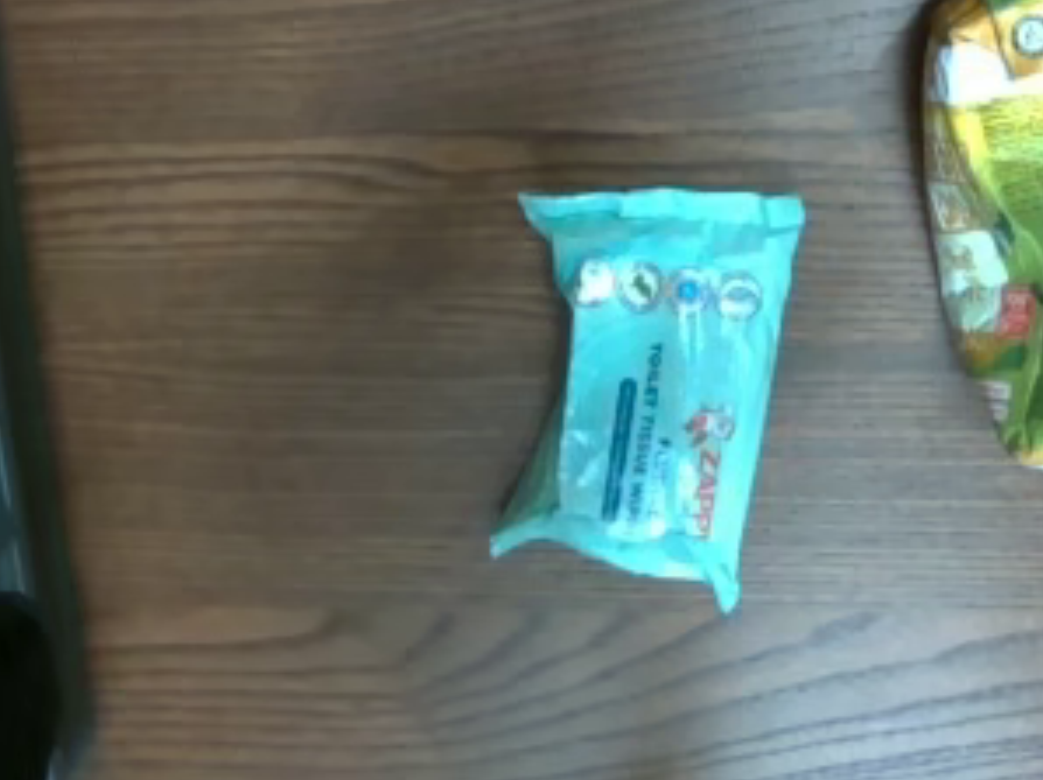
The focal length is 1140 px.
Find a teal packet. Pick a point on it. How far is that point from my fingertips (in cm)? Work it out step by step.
Where the fingertips would meet: at (622, 661), depth ≈ 9.5 cm
Teal packet: at (673, 257), depth ≈ 34.1 cm
Ahead = object depth - fingertip depth = 34.1 - 9.5 = 24.6 cm
Right of the fingertips ≈ 1.3 cm
Down from the fingertips ≈ -3.4 cm
Total distance = √(ahead² + right² + down²) = √(24.6² + 1.3² + (-3.4)²) = 24.9 cm
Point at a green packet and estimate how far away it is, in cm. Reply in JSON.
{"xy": [1037, 103], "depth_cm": 29.3}
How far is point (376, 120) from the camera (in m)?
0.363
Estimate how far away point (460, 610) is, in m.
0.390
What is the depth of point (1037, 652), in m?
0.374
